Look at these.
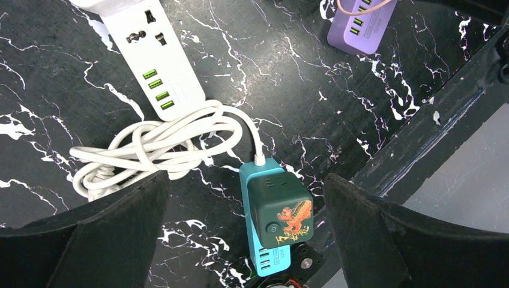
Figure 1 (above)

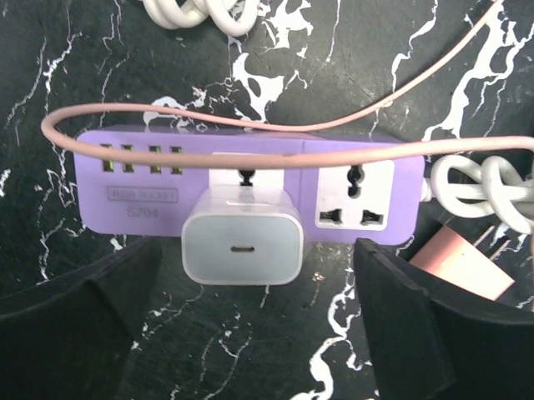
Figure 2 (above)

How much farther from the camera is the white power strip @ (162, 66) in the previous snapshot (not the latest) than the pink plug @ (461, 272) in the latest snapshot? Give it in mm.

51 mm

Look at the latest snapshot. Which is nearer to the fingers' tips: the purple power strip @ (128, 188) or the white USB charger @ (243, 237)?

the white USB charger

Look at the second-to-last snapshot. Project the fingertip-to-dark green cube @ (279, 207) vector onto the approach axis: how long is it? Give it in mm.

approx. 31 mm

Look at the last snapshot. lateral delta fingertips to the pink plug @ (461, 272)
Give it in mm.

right: 103 mm

